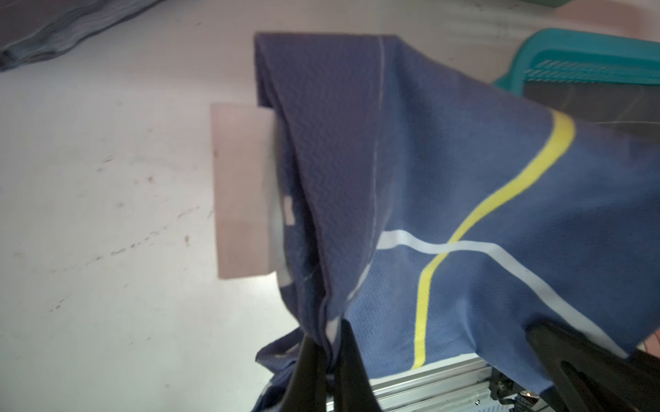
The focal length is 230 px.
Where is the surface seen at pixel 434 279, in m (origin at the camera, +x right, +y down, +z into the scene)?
(0.061, 0.042, 0.136)

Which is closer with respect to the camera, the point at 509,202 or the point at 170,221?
the point at 509,202

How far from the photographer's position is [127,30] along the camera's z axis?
0.617 feet

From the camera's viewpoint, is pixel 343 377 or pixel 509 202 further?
pixel 509 202

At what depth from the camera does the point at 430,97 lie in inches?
2.60

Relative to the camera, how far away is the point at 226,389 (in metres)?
0.280

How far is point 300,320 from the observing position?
2.88 inches

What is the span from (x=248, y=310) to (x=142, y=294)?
105 mm

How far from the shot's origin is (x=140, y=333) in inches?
9.49

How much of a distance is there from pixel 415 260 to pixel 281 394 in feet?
0.277

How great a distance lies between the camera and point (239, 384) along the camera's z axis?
28.3 centimetres

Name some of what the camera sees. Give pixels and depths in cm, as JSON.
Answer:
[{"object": "table", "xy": [106, 160], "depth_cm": 20.3}]

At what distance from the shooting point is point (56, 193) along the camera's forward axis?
0.652 ft

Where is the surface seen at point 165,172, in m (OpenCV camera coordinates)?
(-0.154, -0.027, 0.215)

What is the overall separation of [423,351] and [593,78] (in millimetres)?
309

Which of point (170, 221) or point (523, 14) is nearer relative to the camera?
point (170, 221)

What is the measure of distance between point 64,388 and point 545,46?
52.4cm

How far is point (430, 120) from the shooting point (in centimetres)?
6.9
